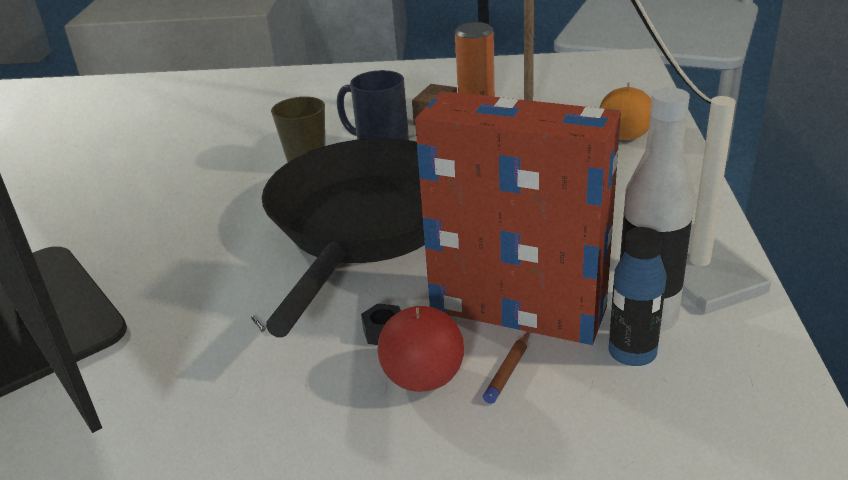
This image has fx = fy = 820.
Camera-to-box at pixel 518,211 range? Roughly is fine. 725 millimetres
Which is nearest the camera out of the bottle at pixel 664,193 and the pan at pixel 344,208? the bottle
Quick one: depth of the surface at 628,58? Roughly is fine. 1347 millimetres
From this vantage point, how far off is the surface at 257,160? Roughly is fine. 1134 millimetres
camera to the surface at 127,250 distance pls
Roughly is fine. 966 millimetres
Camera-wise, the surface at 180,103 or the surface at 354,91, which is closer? the surface at 354,91
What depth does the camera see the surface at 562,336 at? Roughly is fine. 783 millimetres
